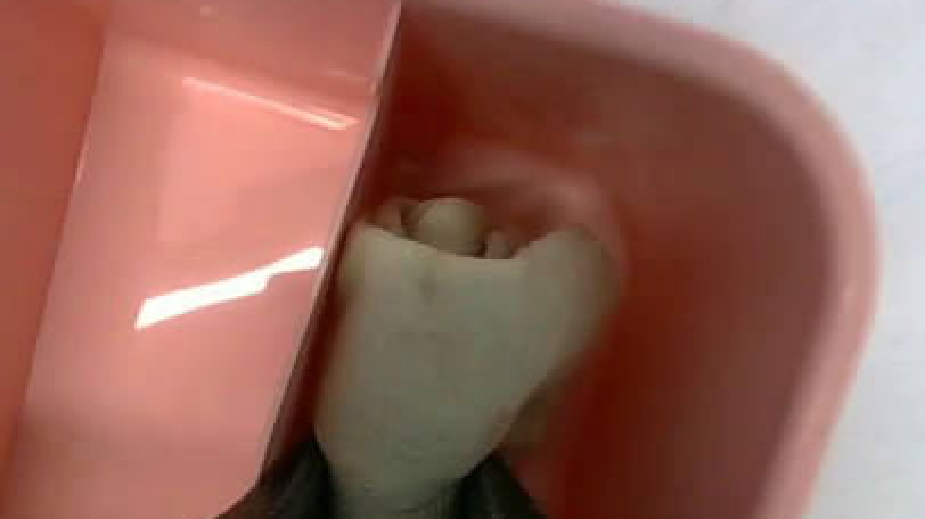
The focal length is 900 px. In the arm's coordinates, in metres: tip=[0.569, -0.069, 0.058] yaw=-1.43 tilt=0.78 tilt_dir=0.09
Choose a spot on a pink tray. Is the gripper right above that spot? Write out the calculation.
Pink tray: pixel (60, 101)
Going straight down, the gripper lands at: (398, 462)
Gap right in the image ≈ -0.061 m
Gap up in the image ≈ 0.061 m
Image right, in the arm's axes = (cos(yaw), sin(yaw)) = (cos(-1.43), sin(-1.43)) = (0.140, -0.990)
Image up, in the arm's axes = (-sin(yaw), cos(yaw)) = (0.990, 0.140)
Move = gap right * image right + gap up * image up = -0.061 * (0.140, -0.990) + 0.061 * (0.990, 0.140) = (0.052, 0.069) m
Goal = tip + move = (0.569, -0.069) + (0.052, 0.069) = (0.621, 0.000) m
Distance to move = sqrt(0.052^2 + 0.069^2) = 0.086 m
Lined up (within 0.02 m)? 0.086 >= 0.02, so no
